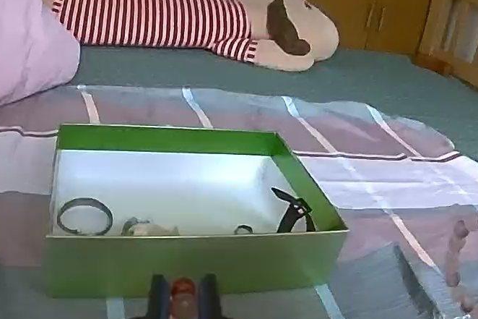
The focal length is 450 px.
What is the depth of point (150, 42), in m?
1.075
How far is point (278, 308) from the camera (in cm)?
39.7
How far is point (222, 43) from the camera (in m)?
1.104
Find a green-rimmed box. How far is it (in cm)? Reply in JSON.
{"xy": [201, 183], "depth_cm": 55.7}
